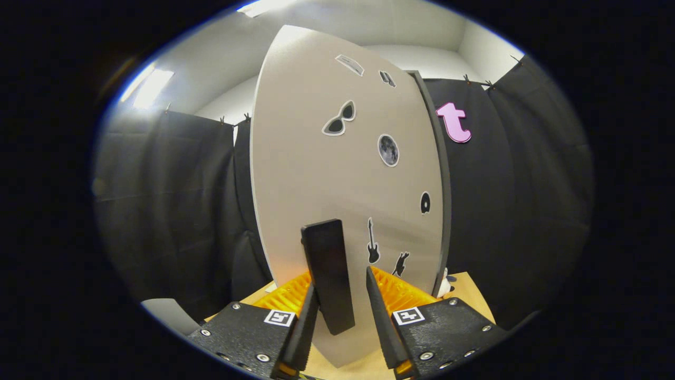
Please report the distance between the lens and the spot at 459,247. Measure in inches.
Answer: The camera is 22 inches from the spot at 459,247.
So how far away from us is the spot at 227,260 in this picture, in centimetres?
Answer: 89 centimetres.
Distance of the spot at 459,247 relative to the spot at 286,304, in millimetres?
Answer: I get 729 millimetres.
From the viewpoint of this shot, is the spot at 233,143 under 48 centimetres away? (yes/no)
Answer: No.
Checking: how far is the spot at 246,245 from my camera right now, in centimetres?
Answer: Close to 101 centimetres.
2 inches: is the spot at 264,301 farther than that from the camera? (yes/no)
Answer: Yes.
